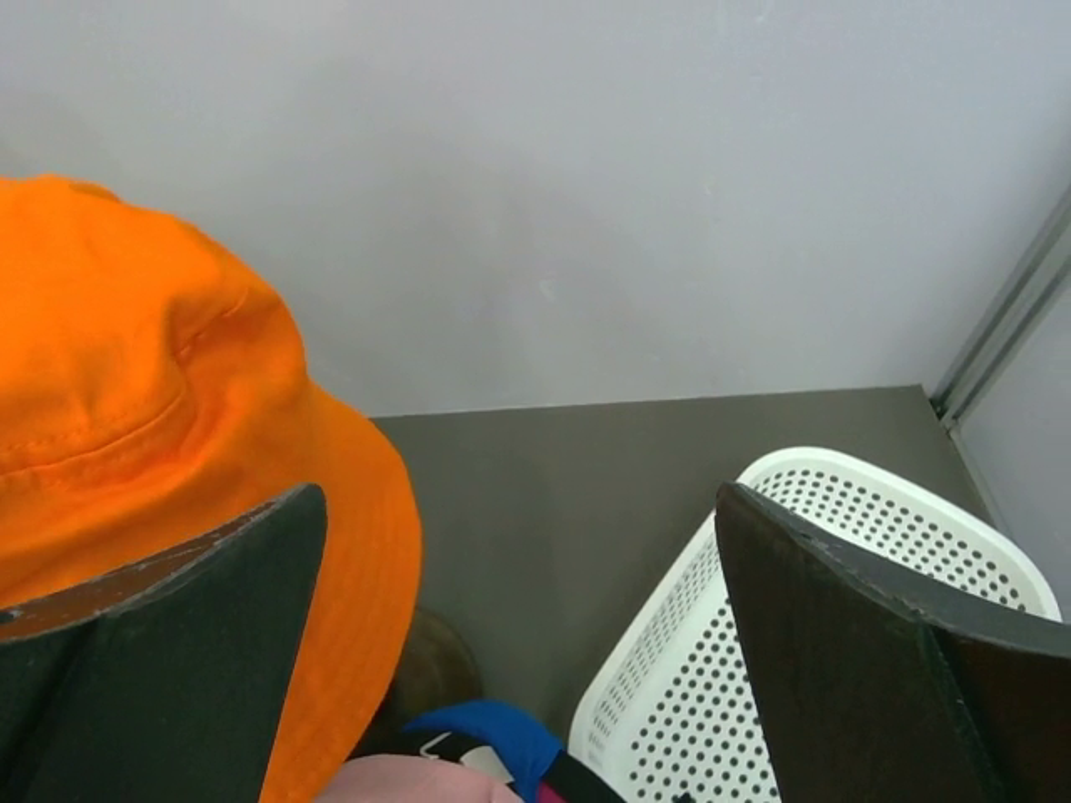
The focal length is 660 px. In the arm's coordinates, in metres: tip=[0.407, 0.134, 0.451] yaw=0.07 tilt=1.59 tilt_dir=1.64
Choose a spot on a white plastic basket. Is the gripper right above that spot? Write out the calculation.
White plastic basket: at (690, 711)
Spot straight below the gripper: (560, 756)
Error right in the picture ≈ 0.096 m
Error up in the picture ≈ 0.074 m
Picture right, in the arm's axes = (cos(yaw), sin(yaw)) = (cos(0.07), sin(0.07)) = (0.998, 0.070)
Picture up, in the arm's axes = (-sin(yaw), cos(yaw)) = (-0.070, 0.998)
Move = error right · picture right + error up · picture up = 0.096 · (0.998, 0.070) + 0.074 · (-0.070, 0.998) = (0.091, 0.081) m
Target = tip + move = (0.407, 0.134) + (0.091, 0.081) = (0.498, 0.215) m
Distance to move = √(0.091² + 0.081²) = 0.122 m
Lined up (within 0.02 m)? 0.122 ≥ 0.02, so no
